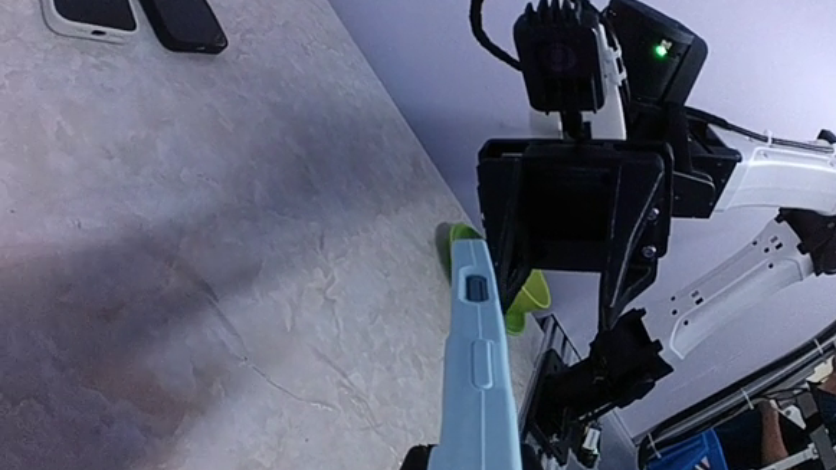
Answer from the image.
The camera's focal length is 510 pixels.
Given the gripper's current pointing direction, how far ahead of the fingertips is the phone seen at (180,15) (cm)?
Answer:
31.5 centimeters.
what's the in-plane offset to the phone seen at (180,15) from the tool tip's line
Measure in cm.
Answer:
Left by 22.4 centimeters, up by 7.9 centimeters.
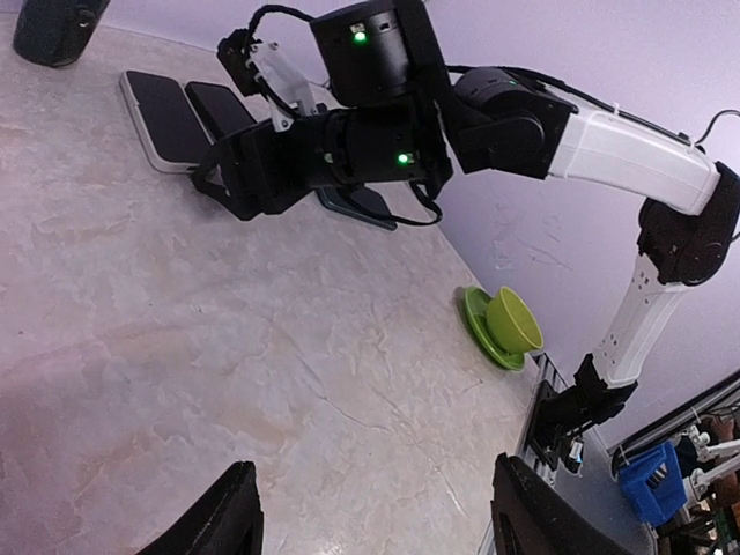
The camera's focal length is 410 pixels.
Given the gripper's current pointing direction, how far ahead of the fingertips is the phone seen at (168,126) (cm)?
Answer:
30.2 centimeters.
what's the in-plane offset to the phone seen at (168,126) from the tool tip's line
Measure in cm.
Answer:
Left by 19.1 centimeters, up by 6.8 centimeters.
